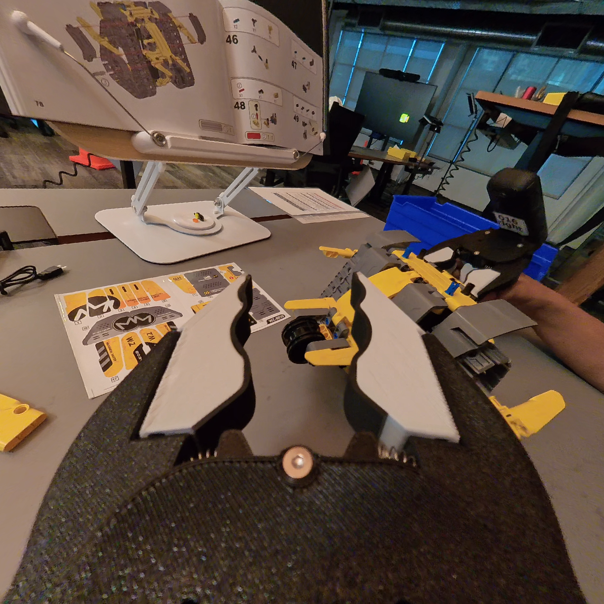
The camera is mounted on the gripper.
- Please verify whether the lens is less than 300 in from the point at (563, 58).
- Yes
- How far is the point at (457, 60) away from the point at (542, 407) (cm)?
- Roughly 738.6 cm.
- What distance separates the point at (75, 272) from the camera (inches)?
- It's roughly 10.6 in from the lens.
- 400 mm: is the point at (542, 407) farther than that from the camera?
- No
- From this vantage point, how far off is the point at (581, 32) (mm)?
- I'd estimate 3499 mm.
